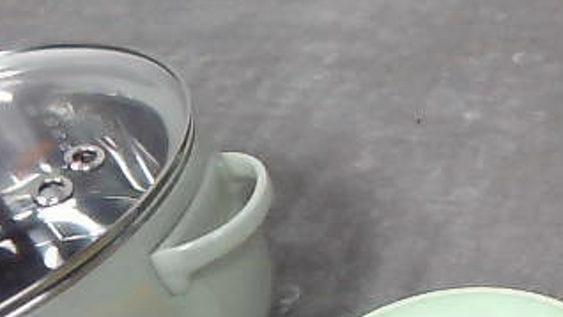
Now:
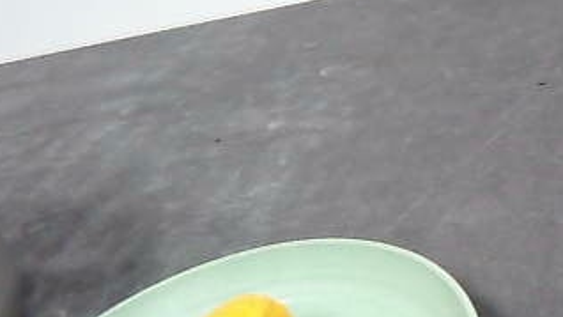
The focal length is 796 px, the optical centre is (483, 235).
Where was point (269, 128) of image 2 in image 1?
[466, 118]
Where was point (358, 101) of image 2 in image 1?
[550, 107]
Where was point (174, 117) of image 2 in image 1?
[374, 80]
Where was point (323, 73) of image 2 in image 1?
[515, 59]
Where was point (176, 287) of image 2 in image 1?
[406, 309]
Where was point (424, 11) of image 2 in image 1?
out of view
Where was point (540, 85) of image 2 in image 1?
out of view
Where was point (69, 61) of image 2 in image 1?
out of view
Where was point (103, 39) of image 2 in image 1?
out of view
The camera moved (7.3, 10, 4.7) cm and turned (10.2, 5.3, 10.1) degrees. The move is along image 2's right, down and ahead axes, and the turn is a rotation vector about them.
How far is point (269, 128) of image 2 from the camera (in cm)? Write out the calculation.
Same point in image 1: (466, 118)
Lens distortion: small
Without the rotation = (466, 118) rotated by (-10.2, -5.3, -10.1) degrees = (385, 271)
Parallax in y = 271 − 128 = 143 px
Pixels from centre = 271 − 235 = 36 px
Depth = (focal length × move down − pixels from centre × move ahead) ÷ parallax = (796 × 10 − 36 × 4.7) ÷ 143 = (7960 − 169.2) ÷ 143 = 7790.8 ÷ 143 = 54.5 cm
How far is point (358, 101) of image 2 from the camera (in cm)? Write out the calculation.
Same point in image 1: (550, 107)
Lens distortion: small
Without the rotation = (550, 107) rotated by (-10.2, -5.3, -10.1) degrees = (465, 246)
Parallax in y = 246 − 101 = 145 px
Pixels from centre = 246 − 235 = 11 px
Depth = (focal length × move down − pixels from centre × move ahead) ÷ parallax = (796 × 10 − 11 × 4.7) ÷ 145 = (7960 − 51.7) ÷ 145 = 7908.3 ÷ 145 = 54.5 cm
